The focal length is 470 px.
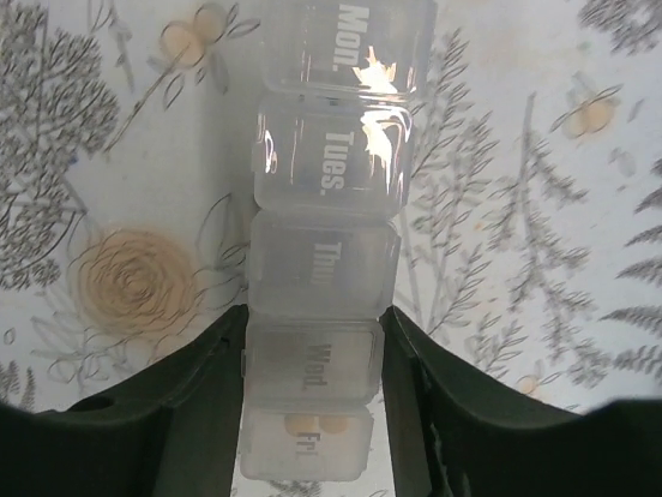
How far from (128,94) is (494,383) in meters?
0.124

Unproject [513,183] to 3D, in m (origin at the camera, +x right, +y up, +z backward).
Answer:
(0.062, 0.022, -0.162)

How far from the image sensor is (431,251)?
0.165 metres

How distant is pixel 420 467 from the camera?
0.293 ft

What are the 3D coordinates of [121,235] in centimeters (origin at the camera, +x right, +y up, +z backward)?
(-6.7, 0.4, -14.9)

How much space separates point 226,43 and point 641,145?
0.143 metres

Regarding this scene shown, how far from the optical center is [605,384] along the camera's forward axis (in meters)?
0.195

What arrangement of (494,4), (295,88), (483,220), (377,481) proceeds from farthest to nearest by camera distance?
(377,481), (483,220), (494,4), (295,88)

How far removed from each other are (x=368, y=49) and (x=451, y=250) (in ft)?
0.247

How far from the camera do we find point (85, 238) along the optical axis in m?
0.147

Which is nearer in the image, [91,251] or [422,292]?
[91,251]

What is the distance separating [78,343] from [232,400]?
0.077 m

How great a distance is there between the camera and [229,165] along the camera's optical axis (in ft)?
0.483

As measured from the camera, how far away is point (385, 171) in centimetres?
13.2

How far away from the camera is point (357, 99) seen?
12.6 cm

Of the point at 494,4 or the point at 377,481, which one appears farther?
the point at 377,481

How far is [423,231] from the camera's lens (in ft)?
0.534
